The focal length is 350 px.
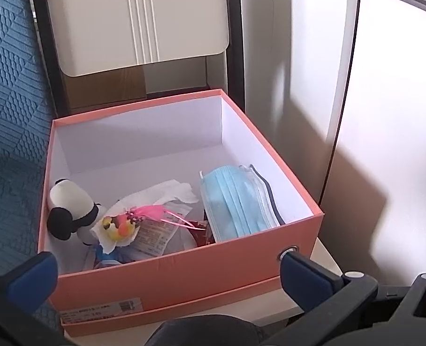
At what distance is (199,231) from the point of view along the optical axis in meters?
0.46

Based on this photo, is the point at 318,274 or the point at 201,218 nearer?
the point at 318,274

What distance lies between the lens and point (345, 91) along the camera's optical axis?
19.25 inches

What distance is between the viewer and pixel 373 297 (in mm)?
79

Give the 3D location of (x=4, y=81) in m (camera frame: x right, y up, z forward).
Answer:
(-0.349, 0.158, 0.501)

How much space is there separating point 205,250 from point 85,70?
38.4cm

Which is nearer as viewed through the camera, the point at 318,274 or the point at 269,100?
the point at 318,274

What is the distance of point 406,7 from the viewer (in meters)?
0.32

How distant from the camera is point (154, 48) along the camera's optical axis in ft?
1.81

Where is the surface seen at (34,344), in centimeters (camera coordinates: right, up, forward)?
(-3.2, -3.2, 5.2)

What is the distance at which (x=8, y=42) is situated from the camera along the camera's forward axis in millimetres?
466

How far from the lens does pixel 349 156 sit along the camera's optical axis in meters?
0.51

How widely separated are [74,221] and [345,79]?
0.42 meters

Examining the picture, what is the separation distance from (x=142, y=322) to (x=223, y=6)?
1.645 feet

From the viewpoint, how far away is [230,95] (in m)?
0.64

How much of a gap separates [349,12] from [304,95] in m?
0.23

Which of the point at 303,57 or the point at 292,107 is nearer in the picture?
the point at 303,57
